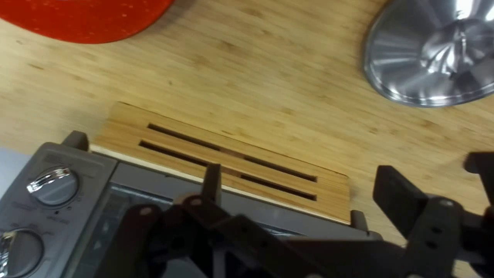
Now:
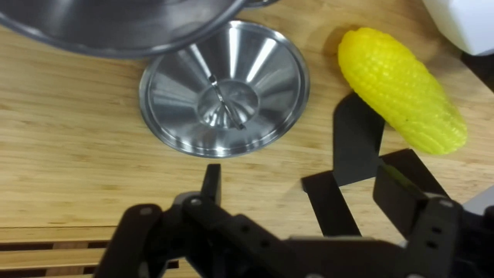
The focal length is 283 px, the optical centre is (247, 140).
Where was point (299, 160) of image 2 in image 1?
[482, 131]
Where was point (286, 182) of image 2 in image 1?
[451, 152]
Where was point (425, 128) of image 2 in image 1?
out of view
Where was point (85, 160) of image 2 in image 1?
[285, 79]
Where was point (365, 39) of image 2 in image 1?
out of view
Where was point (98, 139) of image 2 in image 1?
[308, 61]
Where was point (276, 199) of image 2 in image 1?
[426, 168]
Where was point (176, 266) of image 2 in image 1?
[319, 199]
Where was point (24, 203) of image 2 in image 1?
[217, 107]
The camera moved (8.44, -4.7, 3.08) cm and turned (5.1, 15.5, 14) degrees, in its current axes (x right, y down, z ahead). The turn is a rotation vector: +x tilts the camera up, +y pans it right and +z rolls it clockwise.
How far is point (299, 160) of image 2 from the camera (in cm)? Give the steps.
Match in image 1: (482, 131)
Lens distortion: small
Without the rotation = (482, 131) rotated by (-5.1, -15.5, -14) degrees = (369, 116)
Parallax in x = 369 - 299 = 70 px
Pixels from centre = 369 - 247 = 122 px
Depth = (focal length · move right - pixels from centre · move ahead) / parallax = (283 · 8.44 - 122 · 3.08) / 70 = (2388.52 - 375.76) / 70 = 2012.76 / 70 = 28.8 cm
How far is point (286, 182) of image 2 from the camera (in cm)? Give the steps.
Match in image 1: (451, 152)
Lens distortion: small
Without the rotation = (451, 152) rotated by (-5.1, -15.5, -14) degrees = (352, 139)
Parallax in x = 352 - 286 = 66 px
Pixels from centre = 352 - 247 = 105 px
Depth = (focal length · move right - pixels from centre · move ahead) / parallax = (283 · 8.44 - 105 · 3.08) / 66 = (2388.52 - 323.4) / 66 = 2065.12 / 66 = 31.3 cm
